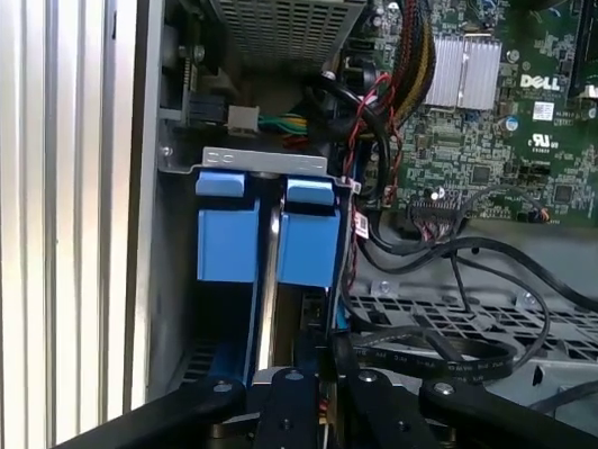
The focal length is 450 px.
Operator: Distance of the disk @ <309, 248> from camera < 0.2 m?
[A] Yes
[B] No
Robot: [A] Yes
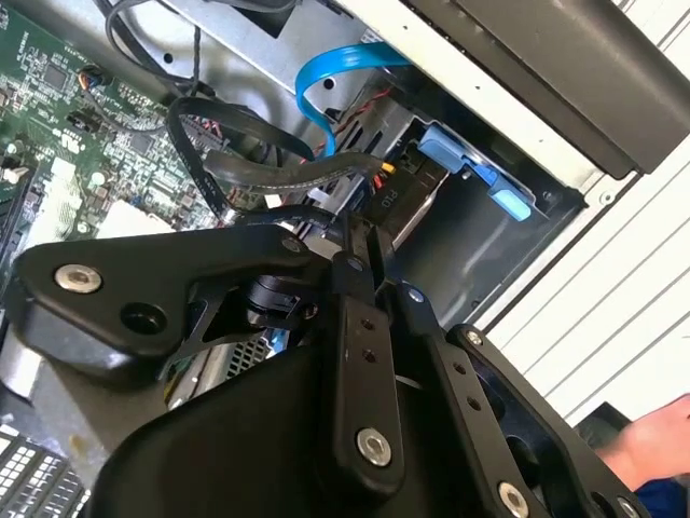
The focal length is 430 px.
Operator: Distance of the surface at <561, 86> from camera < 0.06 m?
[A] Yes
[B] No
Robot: [B] No
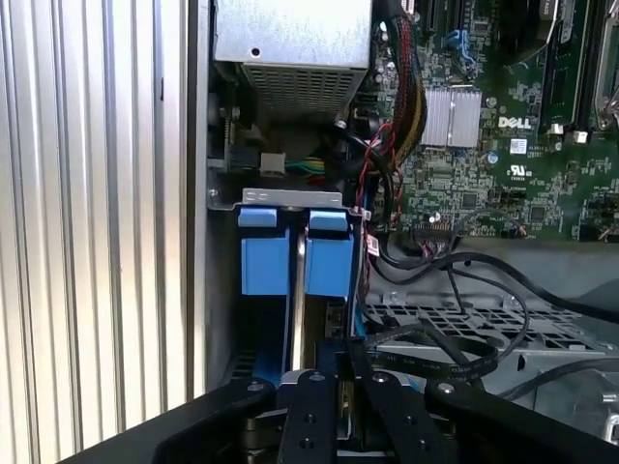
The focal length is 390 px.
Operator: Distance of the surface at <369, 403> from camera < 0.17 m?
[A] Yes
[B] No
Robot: [A] Yes
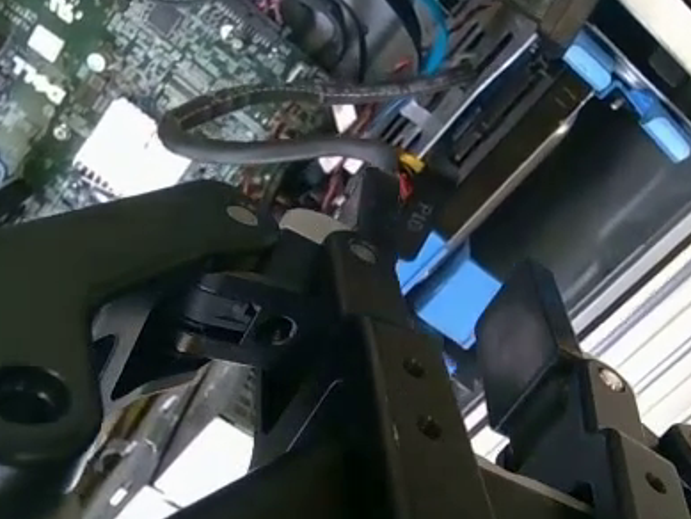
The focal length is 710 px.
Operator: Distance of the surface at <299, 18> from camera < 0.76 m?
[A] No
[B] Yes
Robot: [B] Yes
